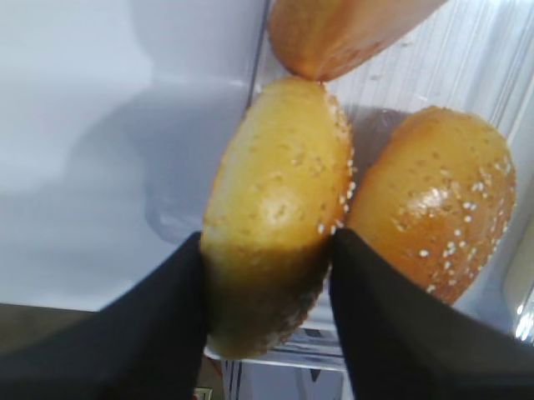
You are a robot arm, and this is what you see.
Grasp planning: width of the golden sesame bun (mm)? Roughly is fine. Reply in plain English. 34 millimetres wide.
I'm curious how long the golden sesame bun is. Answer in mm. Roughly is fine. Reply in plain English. Roughly 81 millimetres at its longest.
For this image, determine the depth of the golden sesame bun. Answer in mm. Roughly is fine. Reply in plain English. I'd estimate 97 millimetres.
